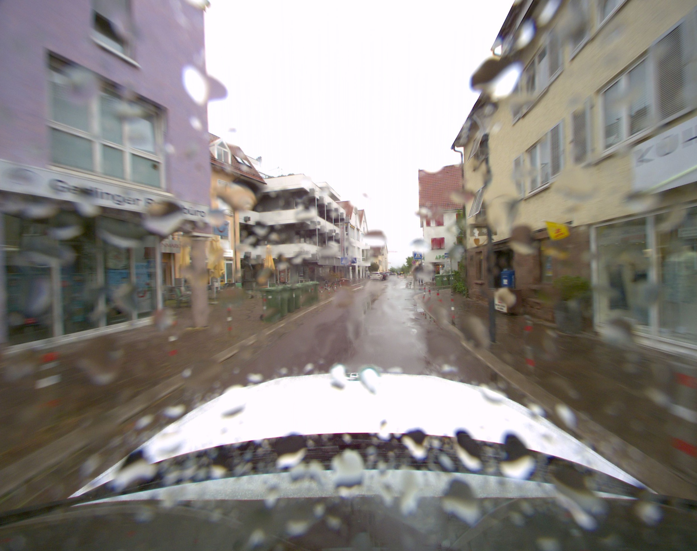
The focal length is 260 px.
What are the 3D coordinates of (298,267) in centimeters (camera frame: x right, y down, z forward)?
(-606, -72, 2895)

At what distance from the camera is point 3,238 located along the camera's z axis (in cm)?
439

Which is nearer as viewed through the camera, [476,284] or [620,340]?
[620,340]

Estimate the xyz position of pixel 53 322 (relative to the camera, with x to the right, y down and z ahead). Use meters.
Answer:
(-6.62, 1.05, 5.74)

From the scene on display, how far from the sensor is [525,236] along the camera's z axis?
835 cm

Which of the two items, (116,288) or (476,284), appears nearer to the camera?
(116,288)

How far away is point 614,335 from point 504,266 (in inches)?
239

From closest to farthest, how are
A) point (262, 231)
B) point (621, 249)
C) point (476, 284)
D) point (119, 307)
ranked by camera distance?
point (621, 249) < point (119, 307) < point (476, 284) < point (262, 231)

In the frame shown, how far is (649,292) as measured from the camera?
461cm

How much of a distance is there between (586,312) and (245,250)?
2622 cm

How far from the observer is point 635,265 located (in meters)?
5.26

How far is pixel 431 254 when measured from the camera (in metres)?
29.8

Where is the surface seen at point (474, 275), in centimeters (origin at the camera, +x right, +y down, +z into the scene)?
(605, 9, 1307)

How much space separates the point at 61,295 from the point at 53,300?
160 mm

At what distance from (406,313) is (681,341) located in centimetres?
661

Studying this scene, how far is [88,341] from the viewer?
5849 mm

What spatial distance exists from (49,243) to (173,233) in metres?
3.20

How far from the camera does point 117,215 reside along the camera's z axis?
602cm

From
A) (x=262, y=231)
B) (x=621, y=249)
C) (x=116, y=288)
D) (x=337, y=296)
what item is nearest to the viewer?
(x=621, y=249)

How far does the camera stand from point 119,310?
8.21m

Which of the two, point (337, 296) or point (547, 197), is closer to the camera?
point (547, 197)

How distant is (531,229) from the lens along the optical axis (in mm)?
8096

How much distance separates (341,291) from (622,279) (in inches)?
665
